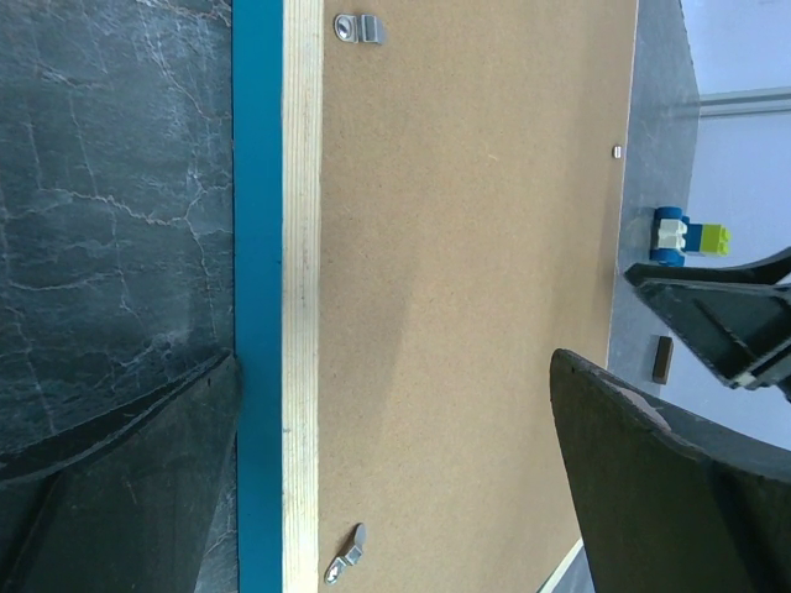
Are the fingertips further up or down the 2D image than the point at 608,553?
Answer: Up
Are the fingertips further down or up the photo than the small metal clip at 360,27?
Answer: Down
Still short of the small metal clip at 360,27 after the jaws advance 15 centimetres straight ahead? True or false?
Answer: False
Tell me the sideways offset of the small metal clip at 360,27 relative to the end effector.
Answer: Left 1.0 centimetres
